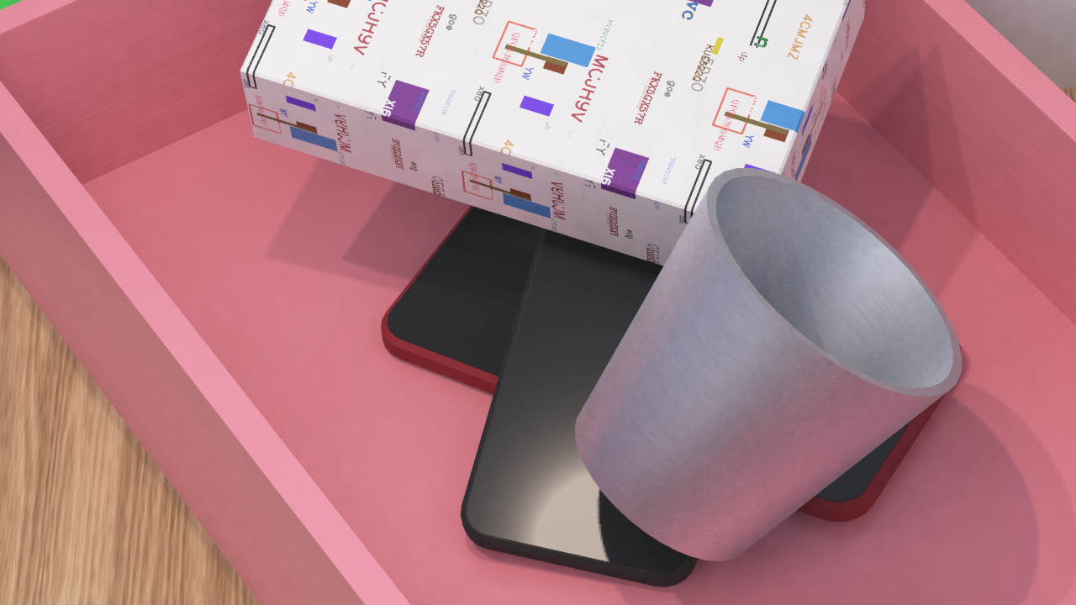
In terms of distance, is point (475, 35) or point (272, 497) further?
point (475, 35)

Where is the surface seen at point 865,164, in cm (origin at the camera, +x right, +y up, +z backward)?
(10.1, 4.3, -119.6)

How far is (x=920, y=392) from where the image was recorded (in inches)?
39.75

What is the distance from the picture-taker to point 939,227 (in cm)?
117.5

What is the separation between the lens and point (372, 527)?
110.7 centimetres

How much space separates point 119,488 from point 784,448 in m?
0.219

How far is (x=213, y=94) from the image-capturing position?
1.219m

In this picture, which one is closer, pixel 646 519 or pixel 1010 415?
pixel 646 519

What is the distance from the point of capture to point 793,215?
106.1cm

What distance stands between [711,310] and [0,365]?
262 millimetres

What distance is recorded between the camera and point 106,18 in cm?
117.5

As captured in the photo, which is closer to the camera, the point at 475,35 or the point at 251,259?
the point at 475,35

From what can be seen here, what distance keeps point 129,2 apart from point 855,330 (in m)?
0.258

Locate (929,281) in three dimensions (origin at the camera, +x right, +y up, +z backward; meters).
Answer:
(0.117, 0.006, -1.160)

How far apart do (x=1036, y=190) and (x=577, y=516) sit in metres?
0.168

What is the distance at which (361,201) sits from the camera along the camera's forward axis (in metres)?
1.199

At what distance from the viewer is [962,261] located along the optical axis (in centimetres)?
116.5
